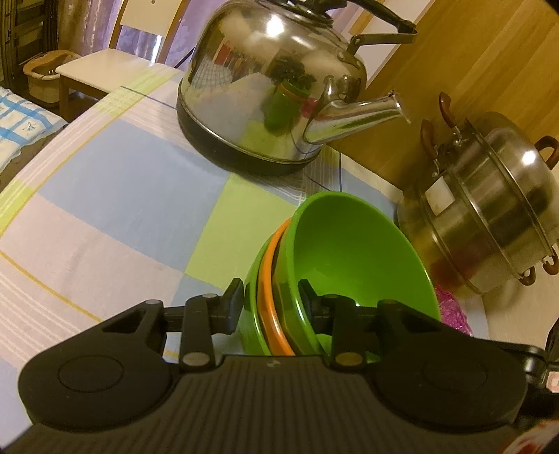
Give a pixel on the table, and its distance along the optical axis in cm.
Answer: (122, 210), 22 centimeters
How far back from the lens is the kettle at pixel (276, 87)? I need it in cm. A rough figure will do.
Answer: 24 centimeters
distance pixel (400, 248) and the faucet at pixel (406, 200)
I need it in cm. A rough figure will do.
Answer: not in view
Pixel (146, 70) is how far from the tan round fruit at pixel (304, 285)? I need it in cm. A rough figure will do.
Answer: not in view
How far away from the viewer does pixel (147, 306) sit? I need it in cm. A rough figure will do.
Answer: 9 centimeters
